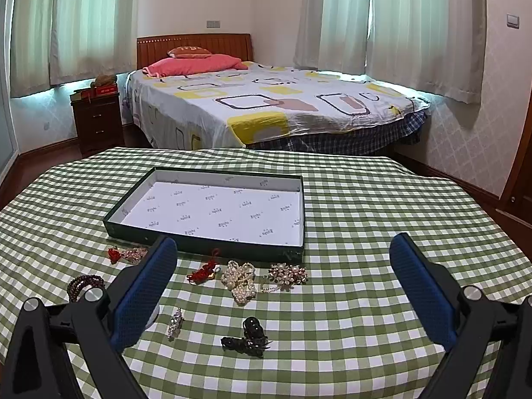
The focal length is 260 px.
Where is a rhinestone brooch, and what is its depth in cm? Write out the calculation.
Position in the image: (289, 273)
Edges: (266, 278), (307, 274)
Size in pixels = sqrt((307 - 266)^2 + (278 - 274)^2) = 41 px
Physical size: about 5.5 cm
Depth = focal length * physical size / size in pixels = 260 * 5.5 / 41 = 34.9 cm
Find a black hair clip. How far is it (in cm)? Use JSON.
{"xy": [250, 337], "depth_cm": 24.5}
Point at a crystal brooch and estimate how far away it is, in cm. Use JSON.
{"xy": [175, 323], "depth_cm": 25.4}
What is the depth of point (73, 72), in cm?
175.0
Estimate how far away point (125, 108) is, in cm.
224.8
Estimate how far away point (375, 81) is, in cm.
184.5
